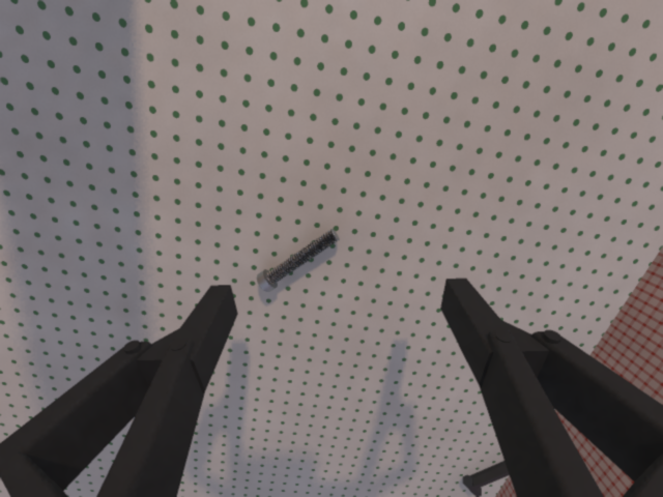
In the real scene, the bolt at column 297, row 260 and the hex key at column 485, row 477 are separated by 0.253 m, point to point.
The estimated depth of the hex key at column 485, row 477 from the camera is 0.244 m.
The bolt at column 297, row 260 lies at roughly 0.158 m from the camera.
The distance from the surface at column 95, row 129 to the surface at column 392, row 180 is 0.147 m.
